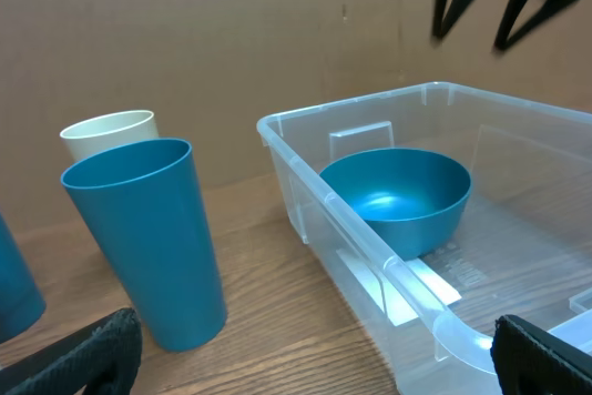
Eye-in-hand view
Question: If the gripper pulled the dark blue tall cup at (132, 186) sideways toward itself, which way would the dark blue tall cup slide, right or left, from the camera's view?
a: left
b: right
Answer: b

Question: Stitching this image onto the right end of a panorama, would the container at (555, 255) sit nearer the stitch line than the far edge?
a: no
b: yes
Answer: a

